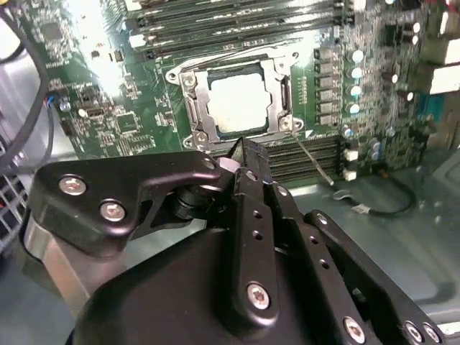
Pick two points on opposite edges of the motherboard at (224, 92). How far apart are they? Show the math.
True size ≈ 29.4 cm
Opposite edges: (54, 92), (444, 92)
Size in the image = 444 − 54 = 390 px
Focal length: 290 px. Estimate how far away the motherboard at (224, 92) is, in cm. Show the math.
Depth = focal length × true size ÷ size in the image = 290 × 29.4 ÷ 390 = 21.9 cm
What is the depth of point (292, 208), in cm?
12.0
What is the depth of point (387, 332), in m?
0.083
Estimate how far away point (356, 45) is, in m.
0.215
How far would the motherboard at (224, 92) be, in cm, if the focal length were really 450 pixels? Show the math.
Depth = focal length × true size ÷ size in the image = 450 × 29.4 ÷ 390 = 33.9 cm
